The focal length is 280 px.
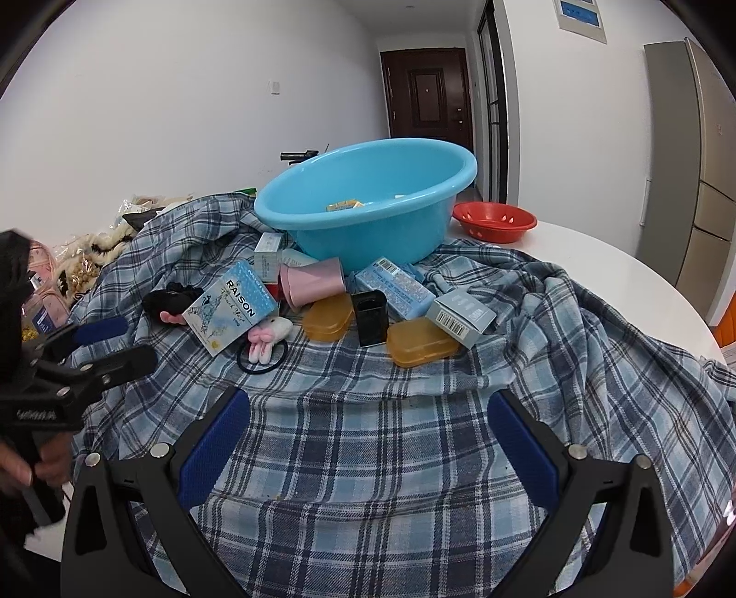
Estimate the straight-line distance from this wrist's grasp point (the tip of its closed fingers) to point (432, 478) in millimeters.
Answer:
76

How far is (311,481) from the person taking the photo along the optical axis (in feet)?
0.517

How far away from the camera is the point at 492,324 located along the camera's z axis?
0.248 m

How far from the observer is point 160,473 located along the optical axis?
0.169 feet

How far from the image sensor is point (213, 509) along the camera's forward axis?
132mm

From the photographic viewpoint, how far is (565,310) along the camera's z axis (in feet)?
0.666

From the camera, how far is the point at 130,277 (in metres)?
0.328

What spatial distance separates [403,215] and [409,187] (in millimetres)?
222

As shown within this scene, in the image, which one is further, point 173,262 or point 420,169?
point 420,169

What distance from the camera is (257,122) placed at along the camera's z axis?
1.063 m

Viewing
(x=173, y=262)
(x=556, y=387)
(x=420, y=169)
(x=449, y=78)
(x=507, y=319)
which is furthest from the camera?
(x=449, y=78)

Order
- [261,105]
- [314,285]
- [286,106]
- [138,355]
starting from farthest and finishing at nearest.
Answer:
[286,106] → [261,105] → [314,285] → [138,355]

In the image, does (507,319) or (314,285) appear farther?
(314,285)

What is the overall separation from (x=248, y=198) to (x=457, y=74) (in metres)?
4.062

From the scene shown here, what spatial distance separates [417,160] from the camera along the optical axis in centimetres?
42.6

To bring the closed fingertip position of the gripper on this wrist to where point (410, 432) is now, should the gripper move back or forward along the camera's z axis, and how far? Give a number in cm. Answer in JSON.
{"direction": "forward", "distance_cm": 5.3}

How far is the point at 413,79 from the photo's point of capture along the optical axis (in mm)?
2974

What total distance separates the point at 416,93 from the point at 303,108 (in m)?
2.696

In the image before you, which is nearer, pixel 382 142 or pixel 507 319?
pixel 507 319

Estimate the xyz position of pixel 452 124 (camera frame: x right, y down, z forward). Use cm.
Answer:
(122.4, -260.9, 327.1)

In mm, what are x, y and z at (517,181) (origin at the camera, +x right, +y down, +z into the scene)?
(869, -731, 1342)

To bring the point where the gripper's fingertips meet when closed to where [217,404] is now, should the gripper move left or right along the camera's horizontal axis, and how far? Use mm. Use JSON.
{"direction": "left", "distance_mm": 56}

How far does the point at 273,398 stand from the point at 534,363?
0.693ft

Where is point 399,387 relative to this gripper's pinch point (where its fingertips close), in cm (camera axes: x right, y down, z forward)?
(2.2, 1.9, 6.6)

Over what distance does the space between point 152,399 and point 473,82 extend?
13.374ft

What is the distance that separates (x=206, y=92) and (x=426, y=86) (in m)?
3.538

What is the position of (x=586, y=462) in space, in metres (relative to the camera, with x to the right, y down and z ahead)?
(0.063, 0.044, 0.053)
